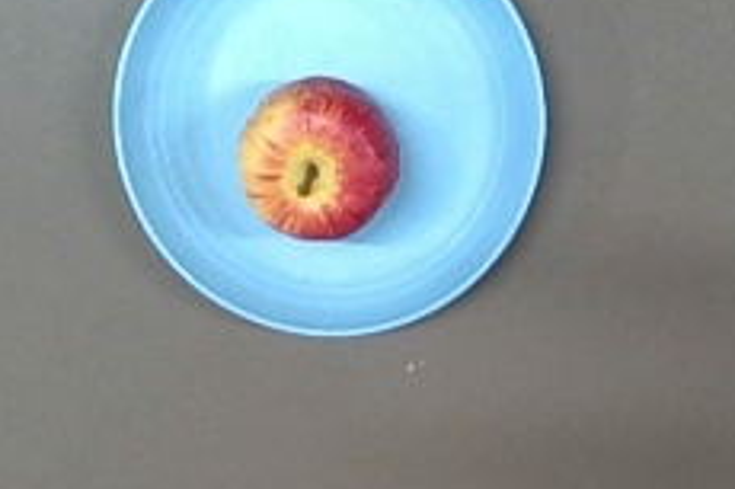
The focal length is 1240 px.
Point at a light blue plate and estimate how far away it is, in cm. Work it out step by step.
Position in the image: (455, 49)
Edge pixels: (113, 118), (548, 118)
Span in the image = 548 - 113 = 435 px
Real span: about 20.2 cm
Distance from the camera = focal length * real span / span in the image = 1240 * 20.2 / 435 = 57.6 cm
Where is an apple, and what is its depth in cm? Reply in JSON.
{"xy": [324, 158], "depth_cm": 53.8}
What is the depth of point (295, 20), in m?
0.581
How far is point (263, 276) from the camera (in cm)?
60.0
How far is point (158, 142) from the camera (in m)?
0.584
